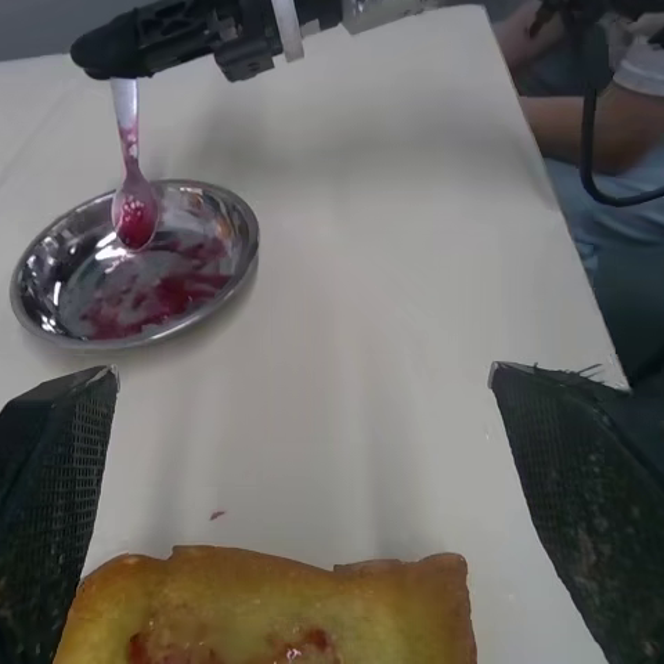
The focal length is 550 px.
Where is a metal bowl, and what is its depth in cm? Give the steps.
Location: (85, 291)
Edge pixels: (10, 294), (257, 239)
Span in pixels = √((257 - 10)² + (294 - 239)²) = 253 px
Physical span ≈ 13.8 cm
Distance from the camera = focal length · physical span / span in pixels = 550 · 13.8 / 253 = 30.0 cm
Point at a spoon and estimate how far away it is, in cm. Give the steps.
Location: (133, 206)
Edge pixels: (134, 79), (134, 249)
Span in pixels = 249 - 79 = 170 px
Physical span ≈ 9.5 cm
Distance from the camera = focal length · physical span / span in pixels = 550 · 9.5 / 170 = 30.7 cm
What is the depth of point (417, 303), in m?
0.28
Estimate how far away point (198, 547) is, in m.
0.19
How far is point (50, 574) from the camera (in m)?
0.07
